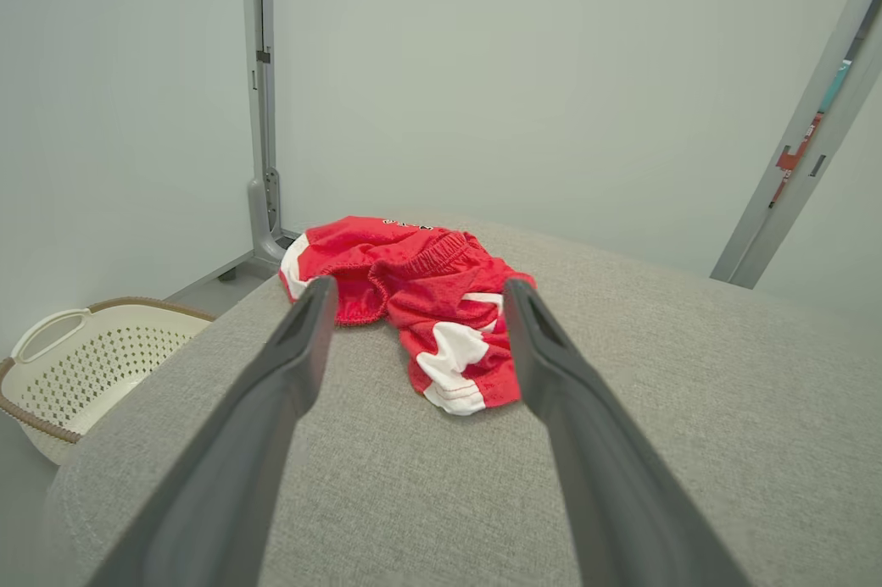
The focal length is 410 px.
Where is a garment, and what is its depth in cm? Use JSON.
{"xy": [419, 302], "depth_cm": 29.4}
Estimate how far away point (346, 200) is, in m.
0.972
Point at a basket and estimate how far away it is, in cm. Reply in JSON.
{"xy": [84, 362], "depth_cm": 61.0}
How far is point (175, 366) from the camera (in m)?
0.290
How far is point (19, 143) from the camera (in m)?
0.487
